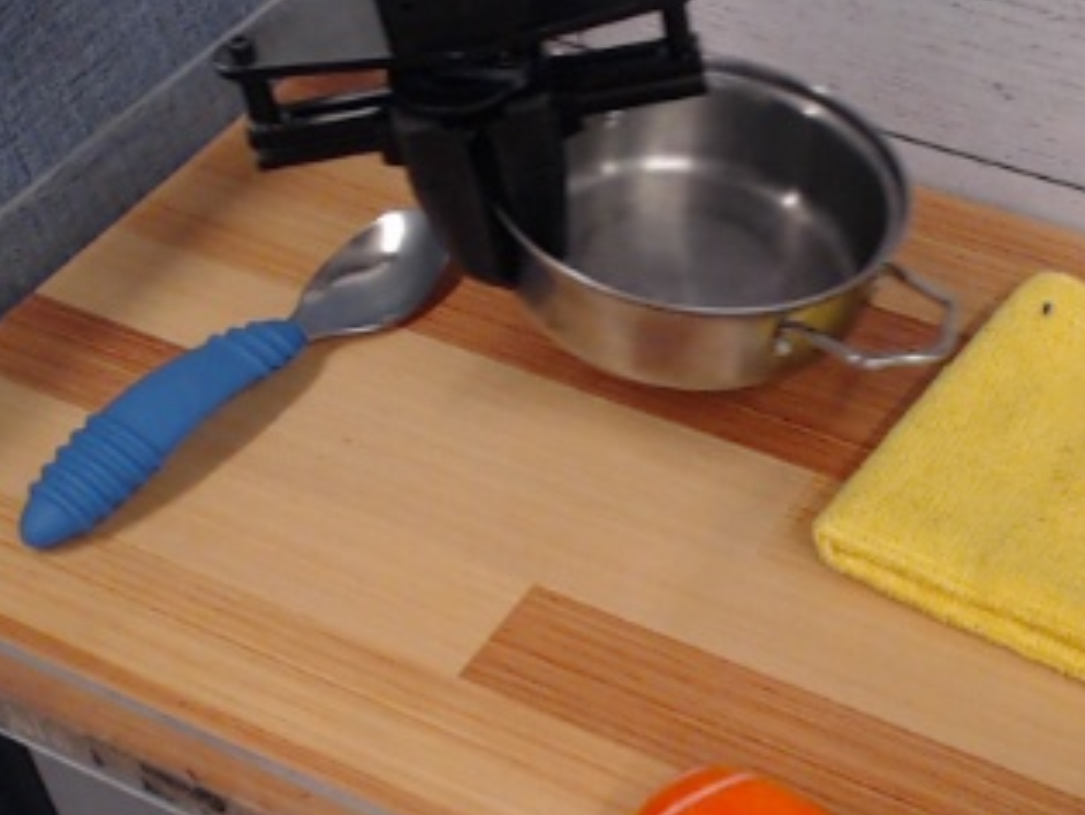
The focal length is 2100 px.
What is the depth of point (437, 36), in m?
0.437
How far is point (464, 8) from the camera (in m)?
0.433
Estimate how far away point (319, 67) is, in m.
0.441
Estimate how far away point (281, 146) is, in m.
0.458
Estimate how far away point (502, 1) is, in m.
0.434
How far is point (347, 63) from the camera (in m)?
0.441
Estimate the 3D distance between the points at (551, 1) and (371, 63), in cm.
4.0
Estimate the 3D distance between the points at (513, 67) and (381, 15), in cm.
3.0
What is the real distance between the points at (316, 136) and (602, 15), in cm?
6.9
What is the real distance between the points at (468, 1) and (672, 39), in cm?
4.8
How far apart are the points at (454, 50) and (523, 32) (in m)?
0.015
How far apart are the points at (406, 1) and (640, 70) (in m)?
0.055
